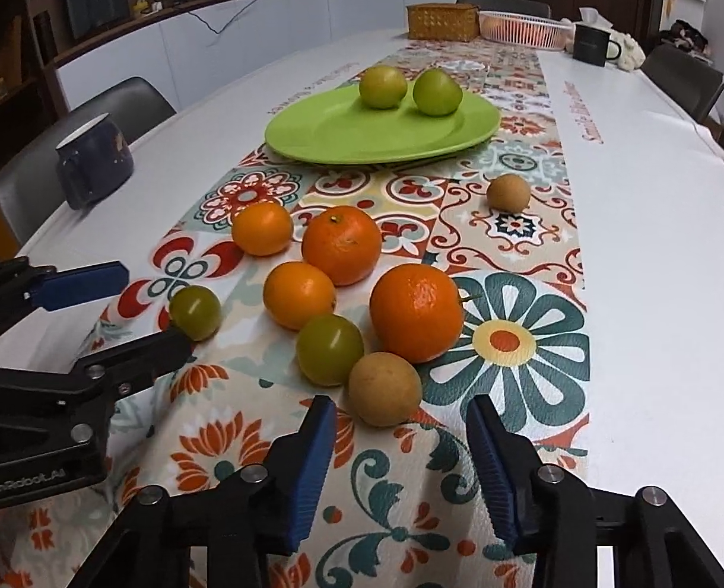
Prompt: Find a round brown fruit. Give the pixel, then the depth in centimetres.
Response: (384, 388), 12.6 cm

Prompt: Is the spot at (317, 33) set back farther from the camera than the spot at (602, 203)? Answer yes or no.
Response: yes

Prompt: distance camera the spot at (112, 421)
Measure in centimetres. Leave out the unit.
Response: 15.3

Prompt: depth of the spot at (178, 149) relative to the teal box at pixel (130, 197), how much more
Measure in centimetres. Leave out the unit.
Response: can't see any teal box

